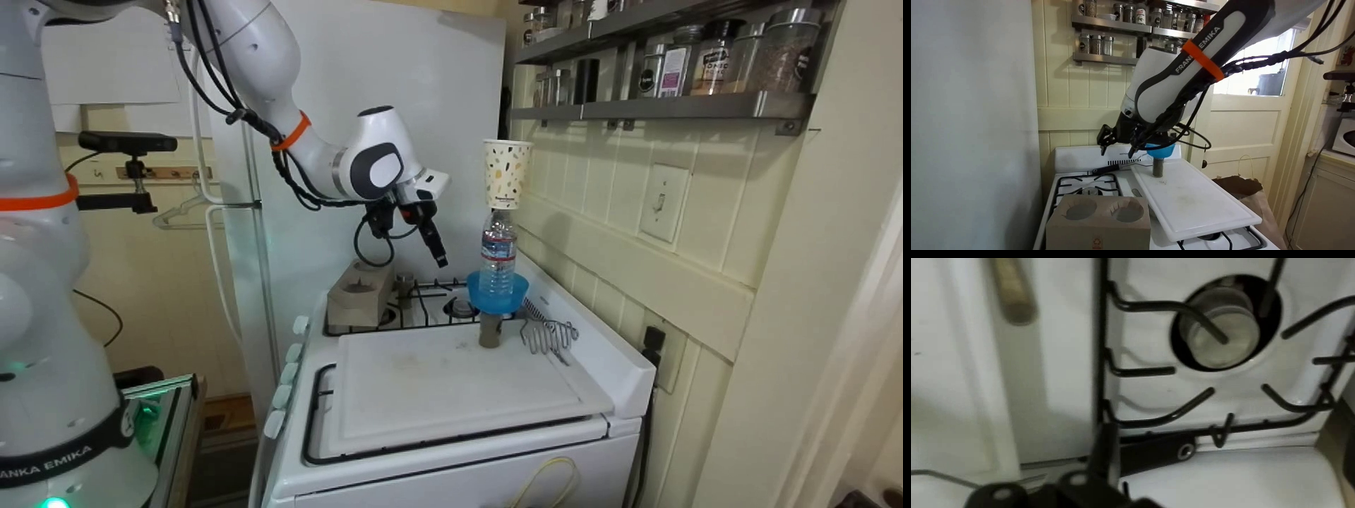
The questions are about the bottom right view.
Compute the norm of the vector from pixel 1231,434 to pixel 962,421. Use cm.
roughly 27.0 cm
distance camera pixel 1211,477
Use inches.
roughly 17.4 in
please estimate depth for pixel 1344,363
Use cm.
roughly 35.3 cm
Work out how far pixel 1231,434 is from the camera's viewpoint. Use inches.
roughly 17.5 in
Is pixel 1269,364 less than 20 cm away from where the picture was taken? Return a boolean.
false
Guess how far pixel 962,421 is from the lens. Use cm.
roughly 29.6 cm
